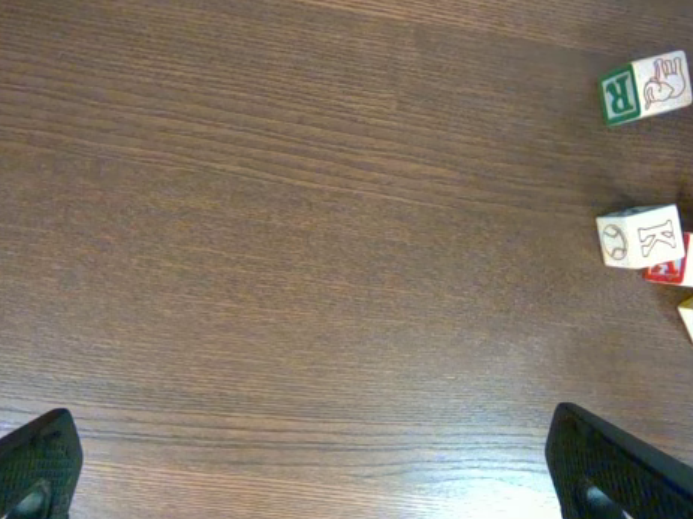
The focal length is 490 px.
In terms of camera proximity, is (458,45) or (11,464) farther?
(458,45)

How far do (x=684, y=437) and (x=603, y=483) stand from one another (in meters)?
0.312

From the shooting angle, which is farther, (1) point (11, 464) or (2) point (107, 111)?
(2) point (107, 111)

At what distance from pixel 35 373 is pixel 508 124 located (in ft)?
1.031

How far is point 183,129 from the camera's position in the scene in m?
0.272

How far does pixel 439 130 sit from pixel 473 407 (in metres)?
0.170

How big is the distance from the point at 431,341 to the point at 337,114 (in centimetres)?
14.7

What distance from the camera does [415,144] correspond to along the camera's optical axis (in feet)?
0.954

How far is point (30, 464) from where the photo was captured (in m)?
0.075

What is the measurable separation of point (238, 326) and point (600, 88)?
0.851 feet

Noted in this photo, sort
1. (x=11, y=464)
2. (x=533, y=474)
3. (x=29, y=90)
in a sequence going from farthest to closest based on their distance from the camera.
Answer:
(x=533, y=474) > (x=29, y=90) > (x=11, y=464)

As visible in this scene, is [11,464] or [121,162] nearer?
[11,464]

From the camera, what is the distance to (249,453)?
0.287 metres

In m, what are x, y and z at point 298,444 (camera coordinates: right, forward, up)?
(-0.029, 0.290, -0.112)

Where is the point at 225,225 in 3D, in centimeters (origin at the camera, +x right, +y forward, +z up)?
(-7.1, 27.8, 2.0)

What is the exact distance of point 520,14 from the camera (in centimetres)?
29.6

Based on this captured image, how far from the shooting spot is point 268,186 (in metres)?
0.280

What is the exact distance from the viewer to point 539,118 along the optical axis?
0.300 meters

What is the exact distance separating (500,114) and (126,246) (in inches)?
9.20

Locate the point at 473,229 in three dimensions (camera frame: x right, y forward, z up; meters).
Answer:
(0.076, 0.298, 0.018)

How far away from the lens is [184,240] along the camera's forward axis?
27.5 centimetres

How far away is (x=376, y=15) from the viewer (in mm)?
284

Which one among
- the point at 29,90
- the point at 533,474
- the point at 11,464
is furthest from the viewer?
the point at 533,474
